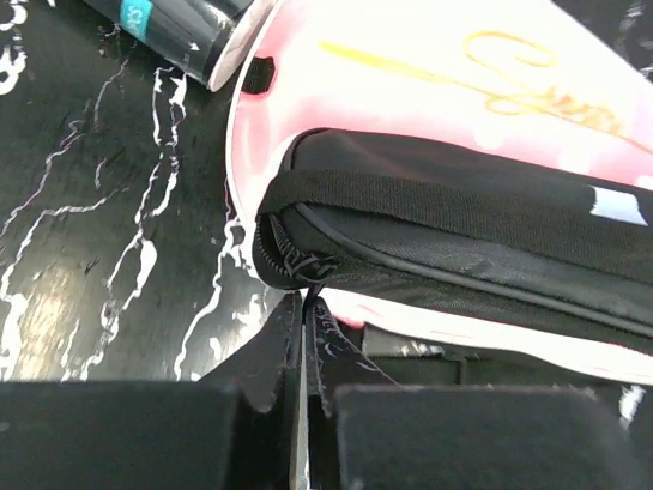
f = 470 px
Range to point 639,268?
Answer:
19.4 centimeters
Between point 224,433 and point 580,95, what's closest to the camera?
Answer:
point 224,433
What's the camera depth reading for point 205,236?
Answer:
27.2 centimeters
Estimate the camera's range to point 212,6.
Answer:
21.3 centimeters
